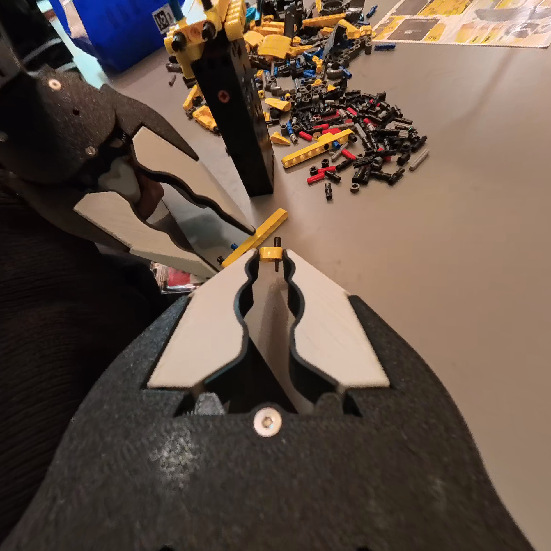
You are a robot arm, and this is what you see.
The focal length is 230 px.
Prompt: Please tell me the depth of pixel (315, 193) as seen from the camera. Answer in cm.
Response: 20.8

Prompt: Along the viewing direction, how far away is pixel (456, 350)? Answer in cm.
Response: 13.1

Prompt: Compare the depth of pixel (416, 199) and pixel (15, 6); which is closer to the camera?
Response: pixel (416, 199)

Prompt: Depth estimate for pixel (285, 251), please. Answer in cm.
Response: 14.2

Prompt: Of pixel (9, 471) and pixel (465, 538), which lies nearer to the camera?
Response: pixel (465, 538)

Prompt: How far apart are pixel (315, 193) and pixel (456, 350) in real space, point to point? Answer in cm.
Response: 15.2

